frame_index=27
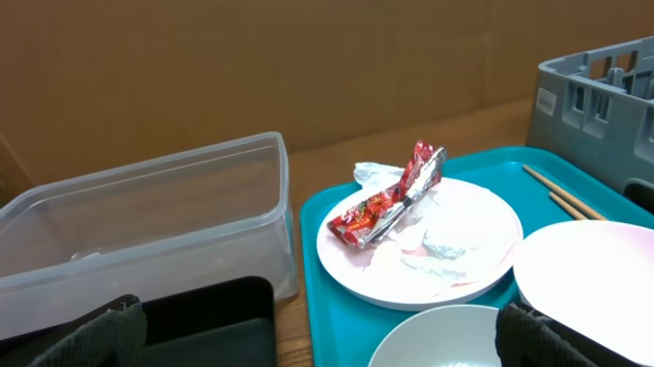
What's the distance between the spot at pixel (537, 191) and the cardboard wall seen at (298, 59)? around 37.0 centimetres
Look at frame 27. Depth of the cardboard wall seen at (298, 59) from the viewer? around 55.8 centimetres
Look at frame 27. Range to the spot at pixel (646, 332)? around 23.9 centimetres
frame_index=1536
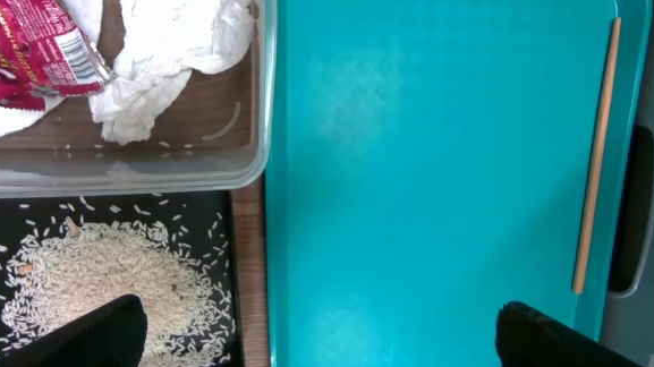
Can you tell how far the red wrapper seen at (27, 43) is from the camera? around 22.1 centimetres
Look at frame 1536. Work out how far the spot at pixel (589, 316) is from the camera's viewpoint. around 34.3 centimetres
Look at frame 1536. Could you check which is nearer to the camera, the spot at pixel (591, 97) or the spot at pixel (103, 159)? the spot at pixel (103, 159)
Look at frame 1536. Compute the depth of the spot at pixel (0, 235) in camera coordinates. around 26.1 centimetres
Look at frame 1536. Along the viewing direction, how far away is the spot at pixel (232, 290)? around 29.7 centimetres
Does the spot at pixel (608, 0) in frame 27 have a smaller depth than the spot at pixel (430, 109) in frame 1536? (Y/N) N
